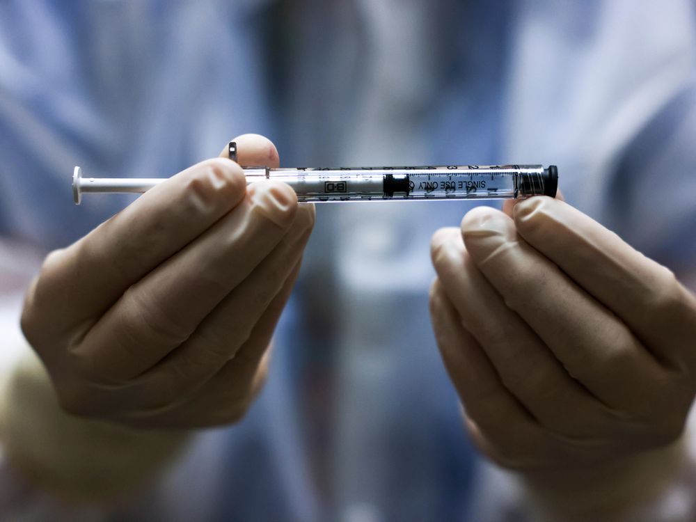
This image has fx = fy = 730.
What's the camera's distance to the syringe at [375, 181]?
[A] 204 mm
[B] 48 mm
[C] 99 mm
-> [A]
Let me know the length of the syringe at [375, 181].
[A] 71 mm
[B] 257 mm
[C] 135 mm
-> [C]
